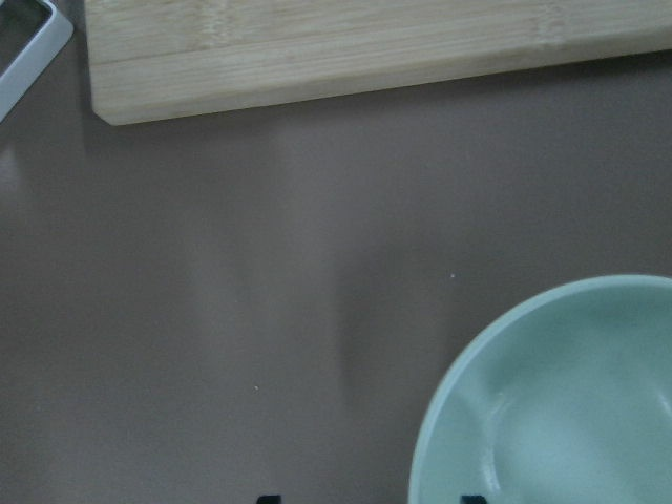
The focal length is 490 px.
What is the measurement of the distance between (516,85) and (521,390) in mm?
126

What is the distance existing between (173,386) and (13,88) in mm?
143

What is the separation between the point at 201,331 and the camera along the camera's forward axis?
0.198 meters

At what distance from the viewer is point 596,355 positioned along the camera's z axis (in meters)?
0.186

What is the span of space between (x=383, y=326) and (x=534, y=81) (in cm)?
12.2

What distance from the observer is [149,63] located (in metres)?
0.194

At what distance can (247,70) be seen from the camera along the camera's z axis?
19.3 centimetres

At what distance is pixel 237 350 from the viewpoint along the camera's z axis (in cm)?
19.7

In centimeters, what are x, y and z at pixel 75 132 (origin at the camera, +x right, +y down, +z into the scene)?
(-11.1, -5.2, 20.7)

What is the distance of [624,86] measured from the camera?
0.681 feet

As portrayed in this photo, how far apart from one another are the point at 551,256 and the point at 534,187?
3.0 centimetres

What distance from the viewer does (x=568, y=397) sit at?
192 millimetres

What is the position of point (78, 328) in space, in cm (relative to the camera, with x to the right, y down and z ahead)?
(-10.5, 3.0, 19.9)

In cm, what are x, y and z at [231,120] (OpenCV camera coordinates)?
(-4.5, -5.7, 20.7)

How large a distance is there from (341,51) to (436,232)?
3.21 inches

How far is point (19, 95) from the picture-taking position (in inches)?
8.19

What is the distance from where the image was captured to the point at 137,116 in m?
0.197

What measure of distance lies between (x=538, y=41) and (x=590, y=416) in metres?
0.149
